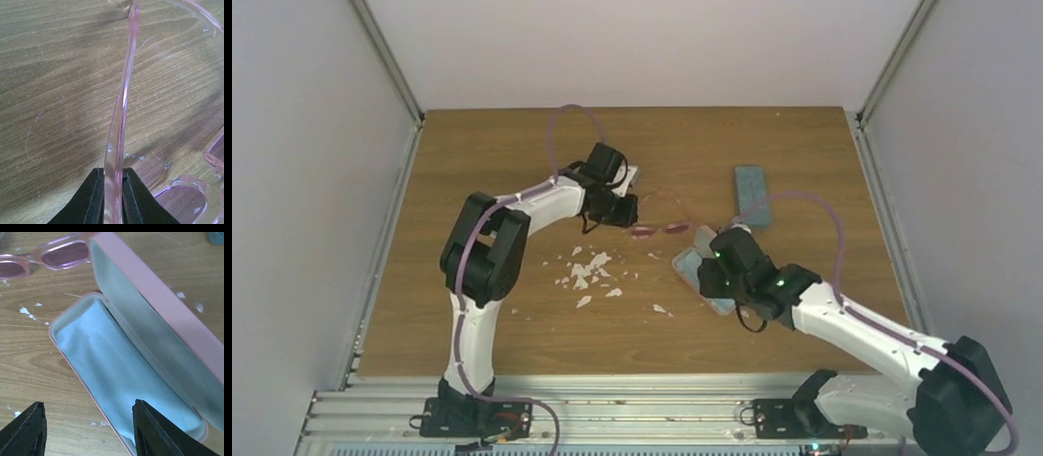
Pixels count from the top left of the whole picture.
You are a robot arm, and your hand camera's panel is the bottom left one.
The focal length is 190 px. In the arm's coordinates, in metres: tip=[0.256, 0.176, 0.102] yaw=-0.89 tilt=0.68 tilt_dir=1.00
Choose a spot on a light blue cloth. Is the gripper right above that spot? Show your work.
Light blue cloth: pixel (126, 361)
Going straight down, the gripper lands at: (111, 398)
Offset right in the image: about 0.015 m
Offset up in the image: about 0.033 m
Image right, in the arm's axes = (cos(yaw), sin(yaw)) = (cos(-0.89), sin(-0.89)) = (0.629, -0.777)
Image up, in the arm's axes = (-sin(yaw), cos(yaw)) = (0.777, 0.629)
Move = offset right * image right + offset up * image up = 0.015 * (0.629, -0.777) + 0.033 * (0.777, 0.629) = (0.035, 0.009) m
Goal = tip + move = (0.256, 0.176) + (0.035, 0.009) = (0.291, 0.185) m
Length of the move = sqrt(0.035^2 + 0.009^2) = 0.036 m
Lined up (within 0.02 m)? 0.036 >= 0.02, so no
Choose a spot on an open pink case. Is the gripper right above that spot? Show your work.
Open pink case: pixel (164, 303)
Going straight down, the gripper lands at: (111, 398)
Offset right in the image: about 0.042 m
Offset up in the image: about 0.056 m
Image right, in the arm's axes = (cos(yaw), sin(yaw)) = (cos(-0.89), sin(-0.89)) = (0.629, -0.777)
Image up, in the arm's axes = (-sin(yaw), cos(yaw)) = (0.777, 0.629)
Move = offset right * image right + offset up * image up = 0.042 * (0.629, -0.777) + 0.056 * (0.777, 0.629) = (0.070, 0.003) m
Goal = tip + move = (0.256, 0.176) + (0.070, 0.003) = (0.326, 0.179) m
Length of the move = sqrt(0.070^2 + 0.003^2) = 0.070 m
Lined up (within 0.02 m)? 0.070 >= 0.02, so no
